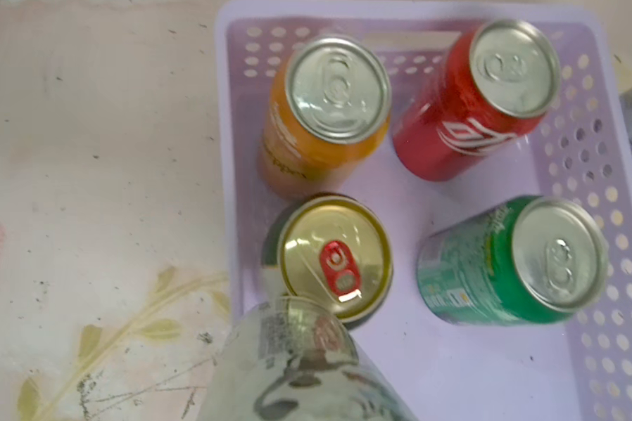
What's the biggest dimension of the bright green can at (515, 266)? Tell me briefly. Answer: Roughly 113 mm.
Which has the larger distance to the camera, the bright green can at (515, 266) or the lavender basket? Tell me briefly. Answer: The lavender basket, by depth.
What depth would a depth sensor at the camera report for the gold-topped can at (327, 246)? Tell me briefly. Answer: Close to 220 mm.
